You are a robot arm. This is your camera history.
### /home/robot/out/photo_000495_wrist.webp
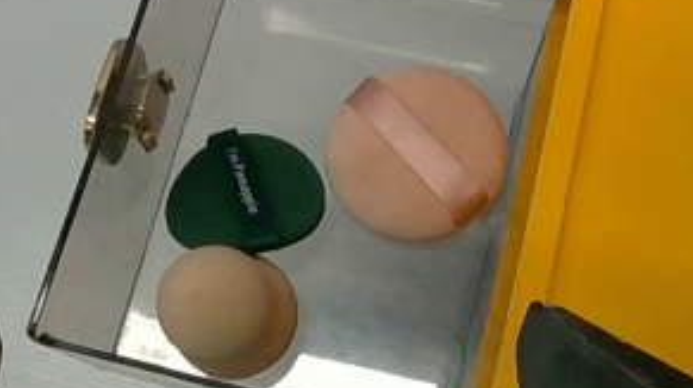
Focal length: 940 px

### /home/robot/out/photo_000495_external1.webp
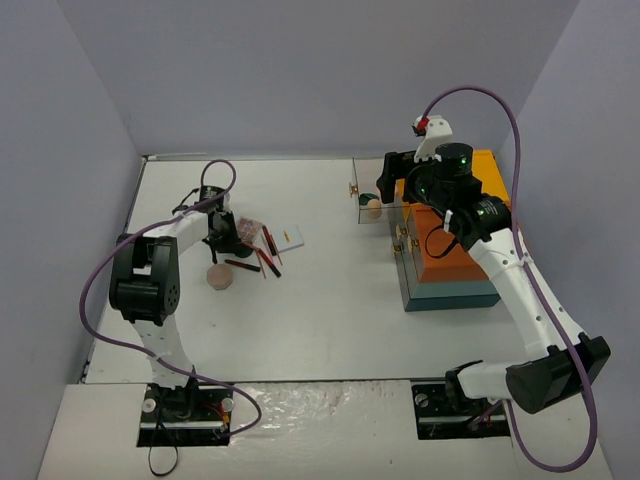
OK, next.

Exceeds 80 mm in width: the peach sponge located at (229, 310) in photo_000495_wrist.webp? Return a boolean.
false
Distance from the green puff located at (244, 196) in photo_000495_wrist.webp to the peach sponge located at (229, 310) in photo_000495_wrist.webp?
Estimated: 50 mm.
